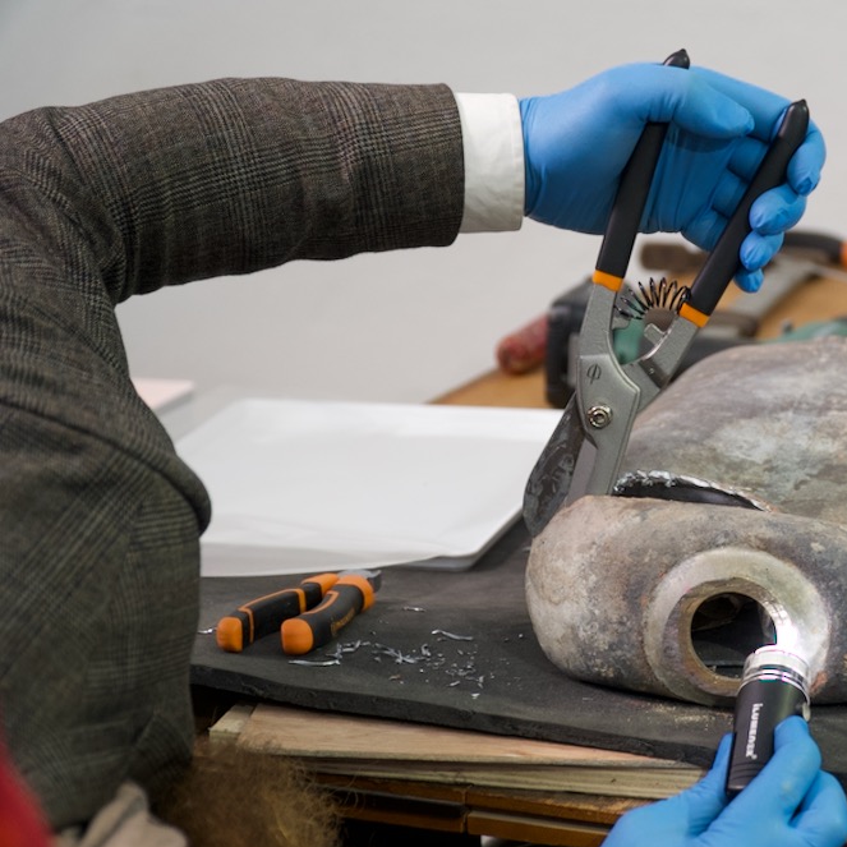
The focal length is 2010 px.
Q1. open gripper how much for the blue nitrile glove at 685,164? No need to be exact.
A1. The blue nitrile glove at 685,164 is approximately 9 cm in width.

